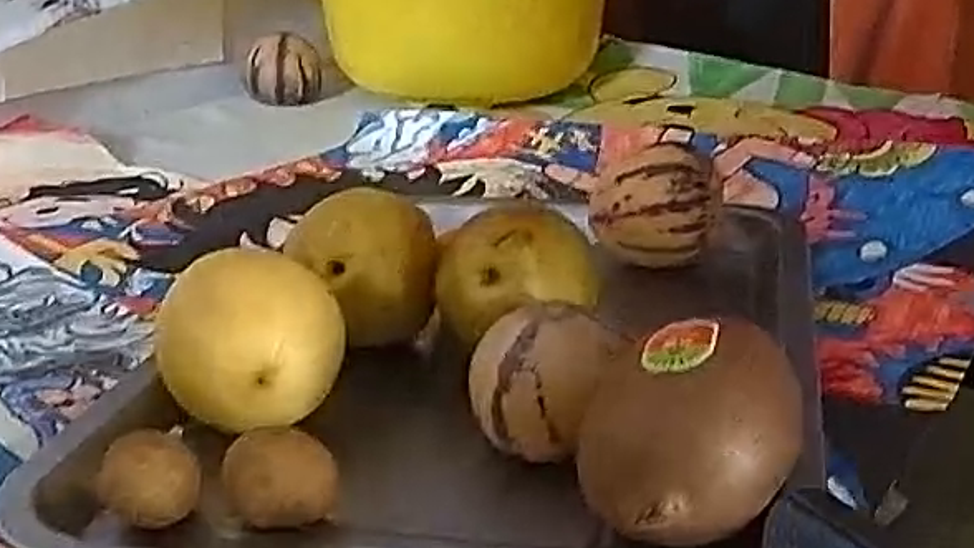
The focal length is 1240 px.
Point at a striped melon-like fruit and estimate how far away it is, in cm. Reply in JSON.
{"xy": [537, 381], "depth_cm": 32.4}
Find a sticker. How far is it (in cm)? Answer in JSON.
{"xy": [679, 346], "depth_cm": 28.4}
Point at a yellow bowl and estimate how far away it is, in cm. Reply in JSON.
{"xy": [459, 14], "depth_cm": 71.1}
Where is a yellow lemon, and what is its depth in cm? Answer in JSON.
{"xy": [252, 340], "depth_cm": 34.4}
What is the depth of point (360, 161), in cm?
65.8
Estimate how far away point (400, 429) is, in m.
0.362
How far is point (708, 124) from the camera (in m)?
0.718
